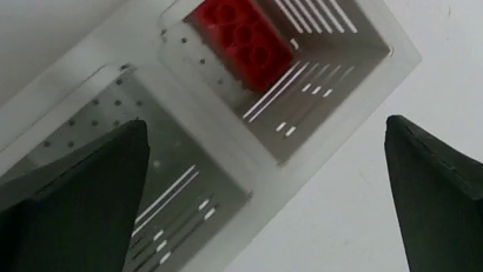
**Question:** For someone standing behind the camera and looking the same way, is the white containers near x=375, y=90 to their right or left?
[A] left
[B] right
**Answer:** B

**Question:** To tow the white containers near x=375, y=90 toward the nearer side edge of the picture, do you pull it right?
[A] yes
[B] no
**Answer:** A

